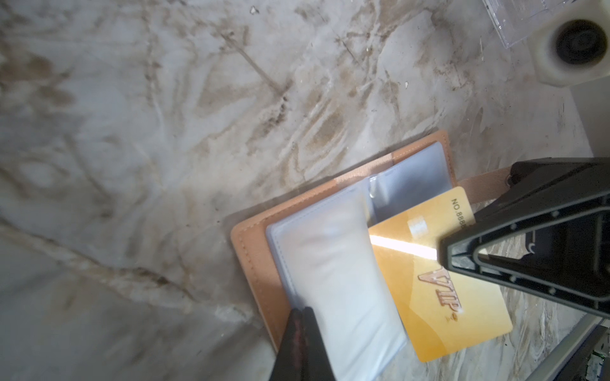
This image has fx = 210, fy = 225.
(1) i need the depth for the surface at x=534, y=334
1: 974 mm
2: 234 mm
3: 115 mm
4: 477 mm
Solution: 2
(2) Check if the surface at x=528, y=90 is closer to camera than the surface at x=206, y=335.
1: Yes
2: No
Solution: 2
(3) Check: the surface at x=147, y=164 nearer than 50 mm to camera?
1: Yes
2: No
Solution: 2
